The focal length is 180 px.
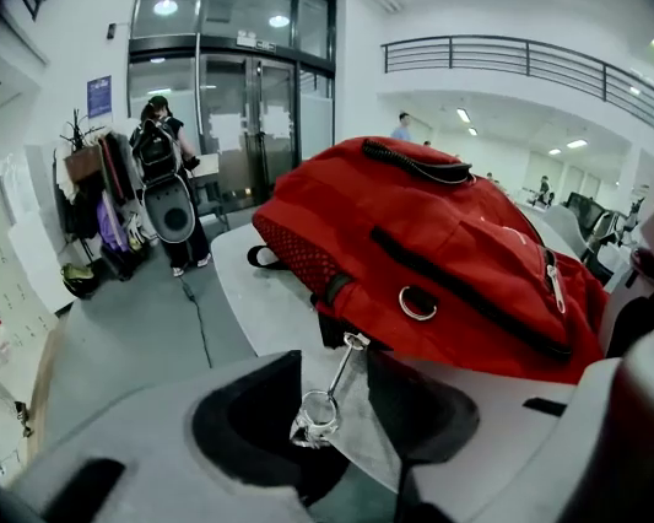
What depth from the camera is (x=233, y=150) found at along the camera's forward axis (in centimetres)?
242.5

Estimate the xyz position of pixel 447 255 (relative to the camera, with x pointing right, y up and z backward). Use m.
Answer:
(0.084, 0.004, -0.115)

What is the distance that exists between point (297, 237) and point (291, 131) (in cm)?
363.1

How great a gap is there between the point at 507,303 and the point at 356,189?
5.55 inches

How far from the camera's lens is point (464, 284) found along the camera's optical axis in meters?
0.110

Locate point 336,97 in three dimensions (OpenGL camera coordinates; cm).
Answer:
(16.4, 331.1, -302.4)

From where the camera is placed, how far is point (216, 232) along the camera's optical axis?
2.073 meters

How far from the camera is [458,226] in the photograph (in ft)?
0.390

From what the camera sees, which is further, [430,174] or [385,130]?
[385,130]

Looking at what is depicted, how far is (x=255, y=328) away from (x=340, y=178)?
143mm

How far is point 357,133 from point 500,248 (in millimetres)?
4406

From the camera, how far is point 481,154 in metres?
4.699

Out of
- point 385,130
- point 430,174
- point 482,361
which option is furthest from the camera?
point 385,130

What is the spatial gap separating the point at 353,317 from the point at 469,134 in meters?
8.128

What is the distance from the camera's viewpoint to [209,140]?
211.1 cm

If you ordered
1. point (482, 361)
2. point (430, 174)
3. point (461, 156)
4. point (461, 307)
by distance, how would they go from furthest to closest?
1. point (461, 156)
2. point (430, 174)
3. point (461, 307)
4. point (482, 361)

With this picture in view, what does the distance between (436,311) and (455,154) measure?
26.656 ft

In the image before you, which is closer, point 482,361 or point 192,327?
point 482,361

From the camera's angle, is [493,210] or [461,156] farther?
[461,156]

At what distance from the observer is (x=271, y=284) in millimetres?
189

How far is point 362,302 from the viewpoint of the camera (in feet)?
0.391

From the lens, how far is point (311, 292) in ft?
0.582

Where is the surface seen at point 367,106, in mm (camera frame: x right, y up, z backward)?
(859, 3442, -3339)
